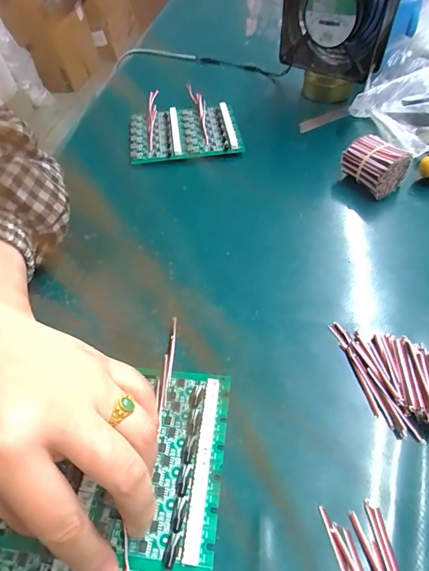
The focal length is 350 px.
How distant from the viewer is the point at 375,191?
0.318 metres

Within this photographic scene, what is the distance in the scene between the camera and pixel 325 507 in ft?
0.621

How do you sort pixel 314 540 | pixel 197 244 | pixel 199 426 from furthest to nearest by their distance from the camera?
1. pixel 197 244
2. pixel 199 426
3. pixel 314 540

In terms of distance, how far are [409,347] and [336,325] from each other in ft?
0.158

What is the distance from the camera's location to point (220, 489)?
197 mm

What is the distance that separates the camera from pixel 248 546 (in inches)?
7.14

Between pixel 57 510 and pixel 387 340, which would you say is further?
pixel 387 340

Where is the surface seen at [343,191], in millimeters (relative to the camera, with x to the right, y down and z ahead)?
(128, -93, 344)

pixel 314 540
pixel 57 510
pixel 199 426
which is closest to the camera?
pixel 57 510

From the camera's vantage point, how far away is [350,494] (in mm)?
192

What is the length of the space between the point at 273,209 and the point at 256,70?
0.293 m

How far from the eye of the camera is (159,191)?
0.371 metres

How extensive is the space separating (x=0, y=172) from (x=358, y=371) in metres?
0.270

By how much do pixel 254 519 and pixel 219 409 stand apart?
0.061 meters

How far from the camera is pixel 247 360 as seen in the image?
242 mm

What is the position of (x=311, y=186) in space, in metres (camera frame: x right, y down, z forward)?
(0.098, -0.100, 0.351)

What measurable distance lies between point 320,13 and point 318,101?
0.336 feet

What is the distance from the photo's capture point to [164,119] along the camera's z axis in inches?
16.69

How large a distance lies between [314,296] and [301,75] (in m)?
0.322

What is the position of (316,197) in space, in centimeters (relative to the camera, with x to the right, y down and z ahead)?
(9.9, -8.5, 33.6)

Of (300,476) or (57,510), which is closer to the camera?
(57,510)

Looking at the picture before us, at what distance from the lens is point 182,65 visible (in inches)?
22.15

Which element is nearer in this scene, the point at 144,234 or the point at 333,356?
the point at 333,356
